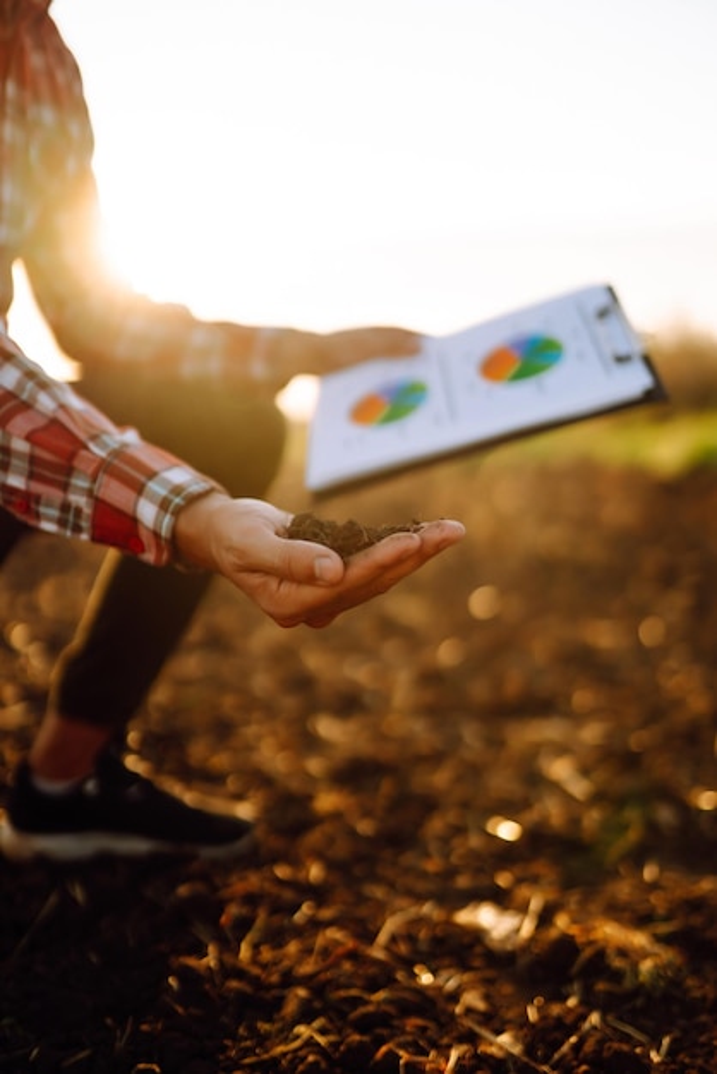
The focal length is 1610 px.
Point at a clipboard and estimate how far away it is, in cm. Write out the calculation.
Location: (477, 390)
Endpoints: (309, 445), (638, 338)
Size in the image = sqrt((638 - 309)**2 + (445 - 338)**2) = 346 px
Real size ~ 29.4 cm
Distance from the camera = focal length * real size / size in the image = 1610 * 29.4 / 346 = 136.8 cm
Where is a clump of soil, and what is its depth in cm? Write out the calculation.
Location: (343, 532)
Endpoints: (289, 530), (419, 529)
Size in the image = sqrt((419 - 289)**2 + (530 - 529)**2) = 130 px
Real size ~ 8.0 cm
Distance from the camera = focal length * real size / size in the image = 1610 * 8.0 / 130 = 99.1 cm
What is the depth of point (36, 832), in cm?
138.1
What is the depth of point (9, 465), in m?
1.07
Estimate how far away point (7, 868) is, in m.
1.37
